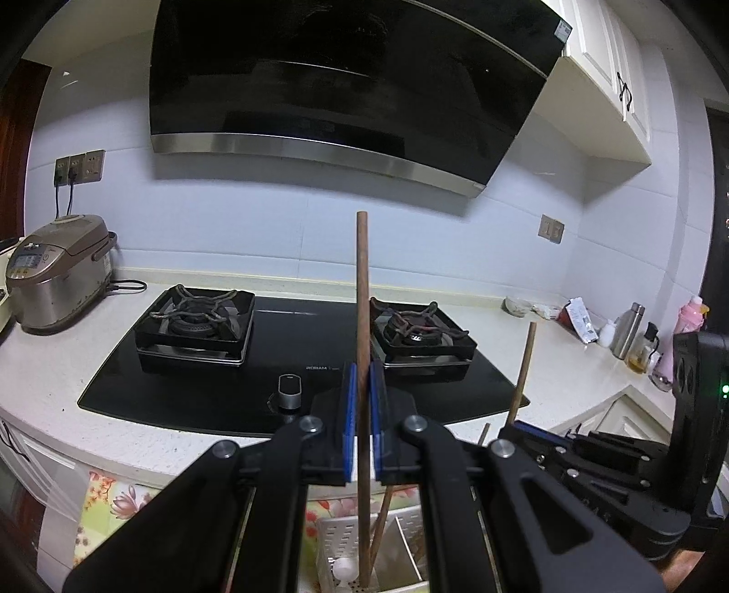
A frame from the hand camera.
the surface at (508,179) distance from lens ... 0.843 m.
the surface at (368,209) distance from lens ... 0.775 m.
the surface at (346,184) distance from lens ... 0.731 m.
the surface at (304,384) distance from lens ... 0.432 m.
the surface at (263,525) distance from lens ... 0.043 m.
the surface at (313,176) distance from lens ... 0.699 m.
